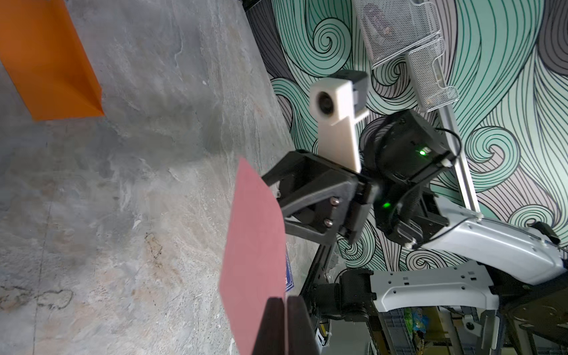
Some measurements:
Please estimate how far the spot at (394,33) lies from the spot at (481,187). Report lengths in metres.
0.458
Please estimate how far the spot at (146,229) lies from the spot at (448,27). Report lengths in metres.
0.757
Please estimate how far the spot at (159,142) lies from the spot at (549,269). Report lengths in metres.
0.563
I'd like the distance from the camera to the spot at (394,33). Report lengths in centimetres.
53.3
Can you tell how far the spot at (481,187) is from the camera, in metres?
0.623
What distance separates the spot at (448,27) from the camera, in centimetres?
56.0
